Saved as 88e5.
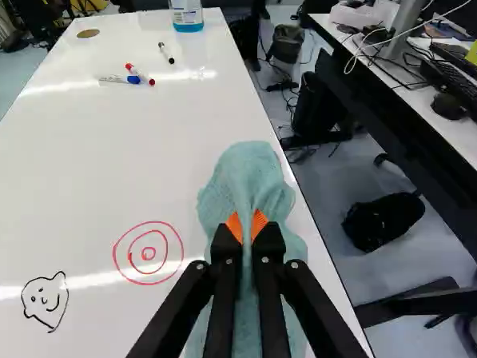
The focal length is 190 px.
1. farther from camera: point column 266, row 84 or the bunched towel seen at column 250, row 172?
point column 266, row 84
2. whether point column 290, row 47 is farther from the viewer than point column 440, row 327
Yes.
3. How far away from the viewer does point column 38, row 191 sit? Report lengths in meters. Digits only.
0.328
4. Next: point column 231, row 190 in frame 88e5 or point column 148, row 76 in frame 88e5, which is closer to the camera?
point column 231, row 190 in frame 88e5
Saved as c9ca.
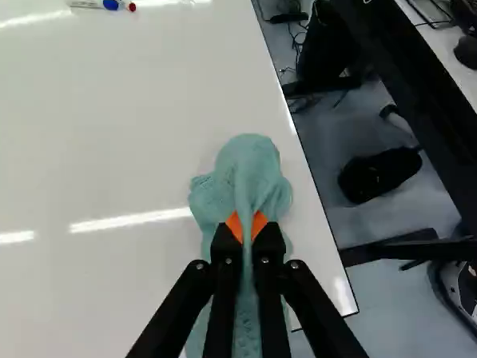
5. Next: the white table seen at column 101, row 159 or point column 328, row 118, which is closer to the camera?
white table seen at column 101, row 159
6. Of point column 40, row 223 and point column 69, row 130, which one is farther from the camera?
point column 69, row 130
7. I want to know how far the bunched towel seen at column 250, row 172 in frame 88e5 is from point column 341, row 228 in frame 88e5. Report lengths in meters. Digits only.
1.123
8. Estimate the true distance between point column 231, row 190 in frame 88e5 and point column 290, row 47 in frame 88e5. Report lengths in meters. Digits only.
1.953
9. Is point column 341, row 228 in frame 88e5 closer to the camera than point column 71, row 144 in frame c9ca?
No.
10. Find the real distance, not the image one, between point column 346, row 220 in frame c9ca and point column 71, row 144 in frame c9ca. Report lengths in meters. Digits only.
1.190
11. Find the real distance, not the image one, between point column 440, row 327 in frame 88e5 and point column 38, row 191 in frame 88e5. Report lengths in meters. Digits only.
1.554
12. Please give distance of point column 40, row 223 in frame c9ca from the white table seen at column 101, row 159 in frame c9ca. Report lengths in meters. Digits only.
0.116
